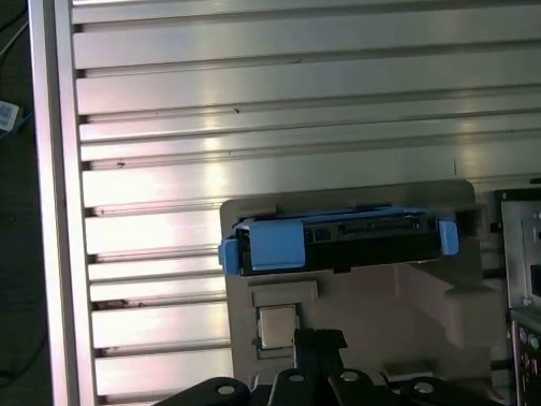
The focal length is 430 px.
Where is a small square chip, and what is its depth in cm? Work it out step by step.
Position in the image: (277, 325)
Edges: (278, 305), (278, 348)
Size in pixels = 348 − 305 = 43 px
Real size ≈ 3.4 cm
Depth = focal length × real size / size in pixels = 430 × 3.4 / 43 = 34.0 cm
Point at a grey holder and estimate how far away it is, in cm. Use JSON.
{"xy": [397, 308], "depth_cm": 35.8}
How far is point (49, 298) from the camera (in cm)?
35.7
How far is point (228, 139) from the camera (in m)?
0.37
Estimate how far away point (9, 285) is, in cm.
116.8
